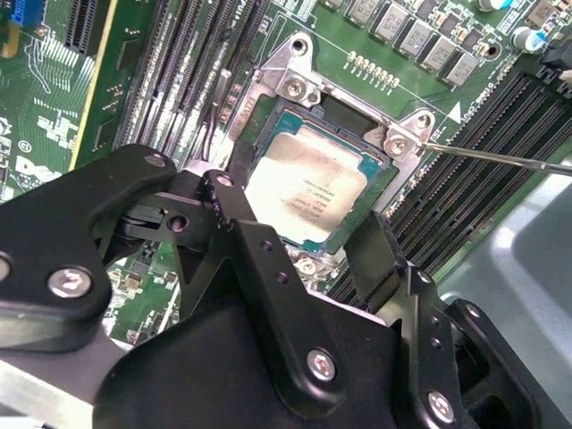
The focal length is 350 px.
**ok so pixel (282, 407) and pixel (388, 263), which one is further away from the camera in this shot**
Pixel (388, 263) is further away.

**How far is pixel (113, 95) from me, looking through this camera?**
4.7 inches from the camera.

**Find the real distance, not the image one, between pixel (388, 263) and pixel (120, 319).**
roughly 6.3 inches

**Depth reading at pixel (120, 319)?**
Pixel (120, 319) sits about 7.9 inches away.

**Give me the range from the camera to pixel (102, 177).**
Close to 3.3 inches.

**Can you tell how far pixel (93, 274) is from the camera?**
2.4 inches, roughly.

**Let me know the depth of pixel (387, 272).**
Approximately 4.7 inches.

**what's the real distance pixel (102, 177) to pixel (113, 95)**
Best guess: 1.9 inches.

